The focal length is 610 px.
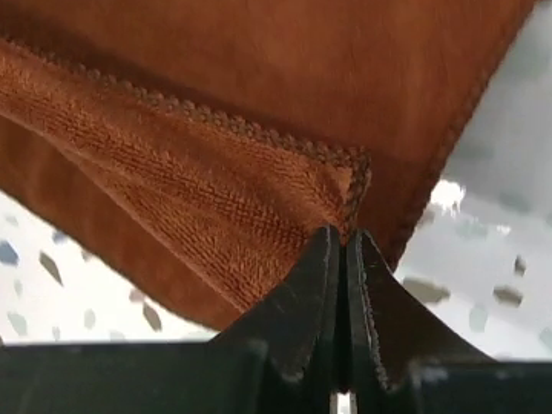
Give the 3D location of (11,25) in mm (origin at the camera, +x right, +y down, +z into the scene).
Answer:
(-110, -76, 261)

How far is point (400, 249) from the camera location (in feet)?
0.69

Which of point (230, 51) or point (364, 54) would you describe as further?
point (230, 51)

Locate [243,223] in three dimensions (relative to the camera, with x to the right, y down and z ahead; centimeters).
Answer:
(-0.9, 0.4, 17.4)

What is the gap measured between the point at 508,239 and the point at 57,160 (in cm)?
19.2

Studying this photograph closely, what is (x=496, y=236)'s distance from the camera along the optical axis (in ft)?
0.69

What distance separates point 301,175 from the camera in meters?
0.17

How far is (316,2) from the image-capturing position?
206mm

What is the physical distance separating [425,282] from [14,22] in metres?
0.20

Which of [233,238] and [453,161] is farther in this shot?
[453,161]

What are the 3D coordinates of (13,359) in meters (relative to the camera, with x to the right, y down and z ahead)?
(-0.015, 0.009, 0.036)

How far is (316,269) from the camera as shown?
113 millimetres

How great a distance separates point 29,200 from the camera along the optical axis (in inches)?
11.53

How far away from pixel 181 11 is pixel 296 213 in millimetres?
106

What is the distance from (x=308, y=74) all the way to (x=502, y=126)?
7.0 centimetres

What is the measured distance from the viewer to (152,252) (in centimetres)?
26.7

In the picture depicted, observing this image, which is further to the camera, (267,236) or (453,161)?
(453,161)

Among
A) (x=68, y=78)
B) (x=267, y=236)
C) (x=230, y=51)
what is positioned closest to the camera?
(x=267, y=236)

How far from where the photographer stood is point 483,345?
0.728 feet

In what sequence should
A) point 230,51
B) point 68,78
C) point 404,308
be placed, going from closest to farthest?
point 404,308
point 68,78
point 230,51

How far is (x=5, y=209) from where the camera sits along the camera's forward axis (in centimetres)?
31.8

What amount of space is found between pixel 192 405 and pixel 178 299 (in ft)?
0.79
